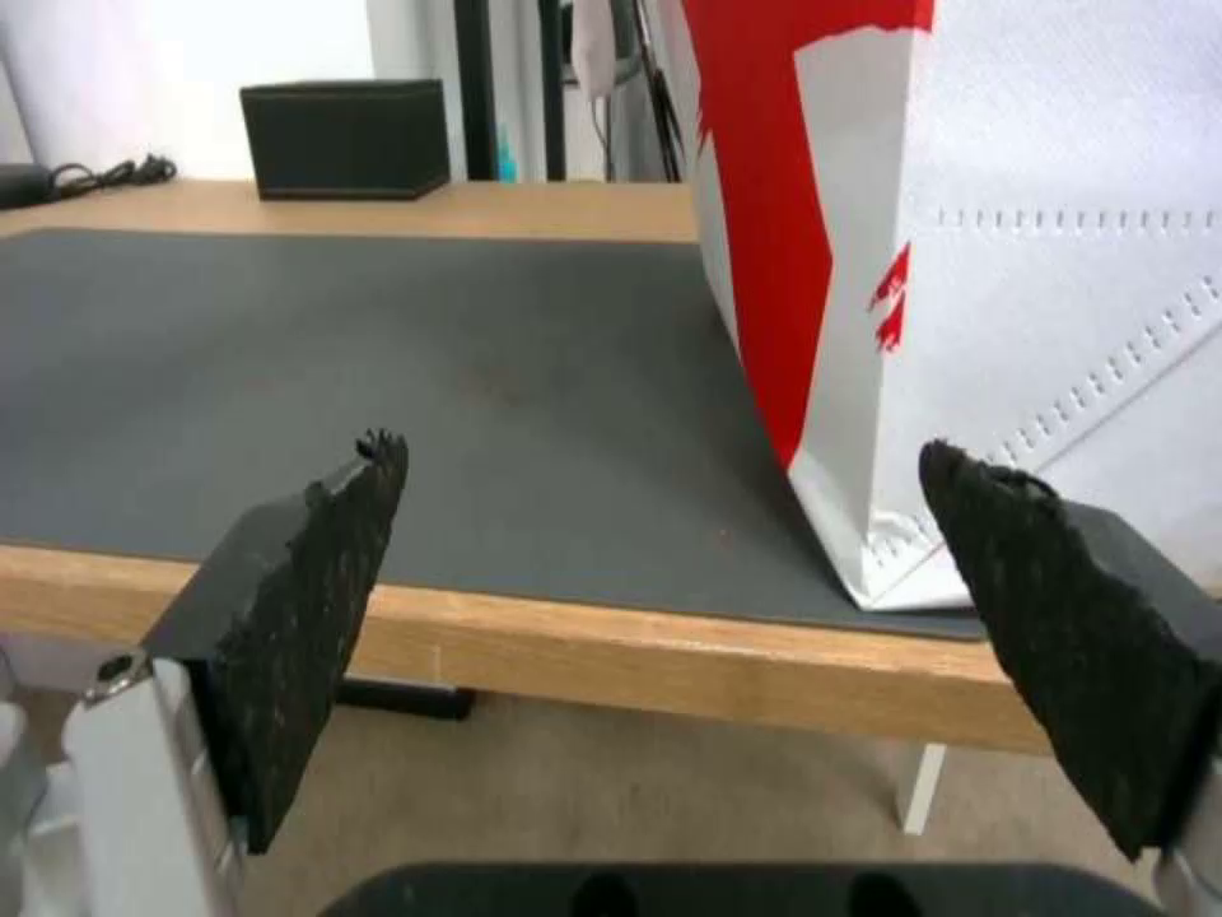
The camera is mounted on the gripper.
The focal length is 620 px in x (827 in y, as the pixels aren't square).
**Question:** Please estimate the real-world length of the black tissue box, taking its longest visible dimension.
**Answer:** Probably 23 cm.

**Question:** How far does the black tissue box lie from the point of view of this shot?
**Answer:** 71 cm, roughly.

